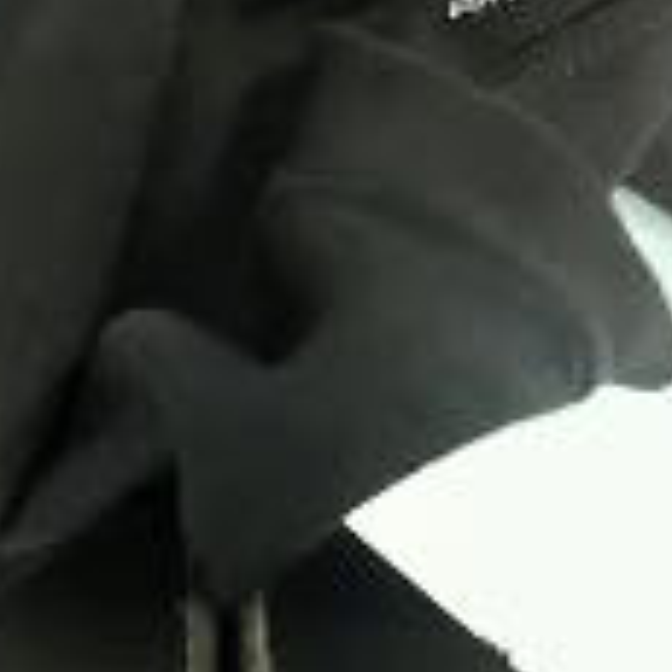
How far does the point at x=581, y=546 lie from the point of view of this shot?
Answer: 36.0 centimetres
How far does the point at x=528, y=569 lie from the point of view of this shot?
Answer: 34.6 centimetres
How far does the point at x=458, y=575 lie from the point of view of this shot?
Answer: 32.7 centimetres
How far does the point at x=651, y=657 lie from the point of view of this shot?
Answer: 39.6 centimetres
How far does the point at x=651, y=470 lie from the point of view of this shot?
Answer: 37.4 centimetres
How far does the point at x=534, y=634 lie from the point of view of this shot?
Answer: 35.5 centimetres
